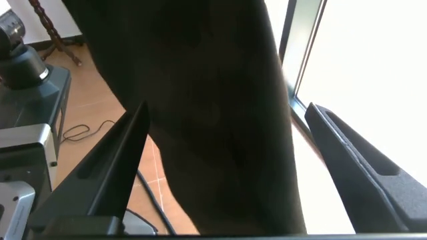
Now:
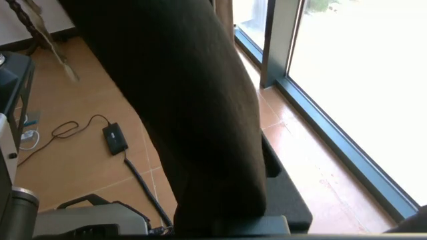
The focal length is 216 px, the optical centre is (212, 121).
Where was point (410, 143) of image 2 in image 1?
[414, 173]
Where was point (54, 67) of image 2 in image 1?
[69, 69]
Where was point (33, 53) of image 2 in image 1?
[51, 54]
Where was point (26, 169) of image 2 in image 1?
hidden
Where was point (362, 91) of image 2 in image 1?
[369, 118]
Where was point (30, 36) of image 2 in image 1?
[49, 38]
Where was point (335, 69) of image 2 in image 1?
[344, 94]
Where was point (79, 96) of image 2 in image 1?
[91, 100]
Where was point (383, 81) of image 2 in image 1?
[391, 111]
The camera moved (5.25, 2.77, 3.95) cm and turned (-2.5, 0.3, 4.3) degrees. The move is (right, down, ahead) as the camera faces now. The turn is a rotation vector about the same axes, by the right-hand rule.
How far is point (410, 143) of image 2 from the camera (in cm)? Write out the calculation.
Same point in image 1: (414, 173)
Lens distortion: small
Without the rotation = (414, 173) rotated by (2.5, -0.3, -4.3) degrees = (413, 148)
Parallax in y = 148 − 143 = 5 px, too small to triangulate
Estimated depth ≈ 90.5 cm
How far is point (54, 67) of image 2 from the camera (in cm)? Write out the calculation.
Same point in image 1: (69, 69)
Lens distortion: small
Without the rotation = (69, 69) rotated by (2.5, -0.3, -4.3) degrees = (62, 70)
Parallax in x = 62 − 54 = 8 px, too small to triangulate
Estimated depth ≈ 204.9 cm
